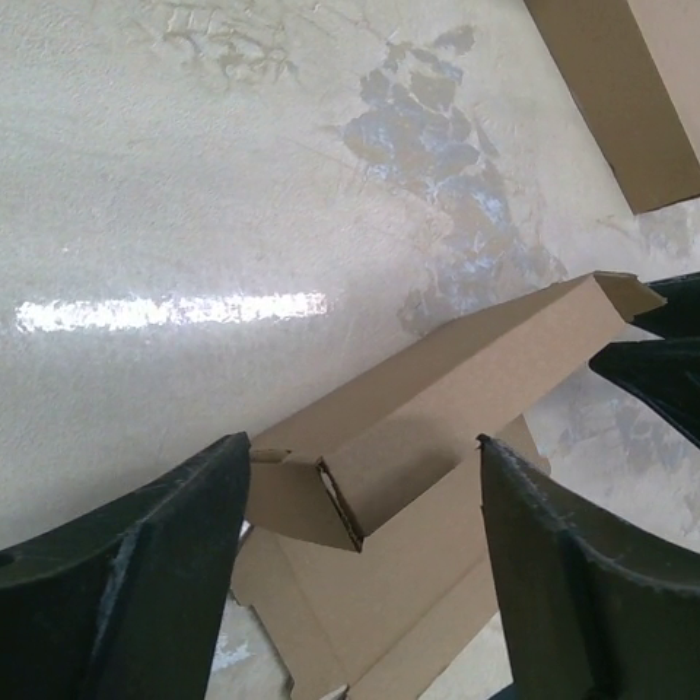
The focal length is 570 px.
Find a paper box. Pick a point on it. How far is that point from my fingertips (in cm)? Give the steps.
Where the fingertips would meet: at (362, 448), depth ≈ 14.8 cm
Paper box: at (350, 460), depth ≈ 14.1 cm
Ahead = object depth − fingertip depth = 14.1 − 14.8 = -0.7 cm
Right of the fingertips ≈ -0.3 cm
Down from the fingertips ≈ 0.2 cm
Straight-line distance = √(ahead² + right² + down²) = √((-0.7)² + (-0.3)² + 0.2²) = 0.8 cm
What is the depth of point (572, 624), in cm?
7.5
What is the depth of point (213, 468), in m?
0.116
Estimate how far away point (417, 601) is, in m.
0.249
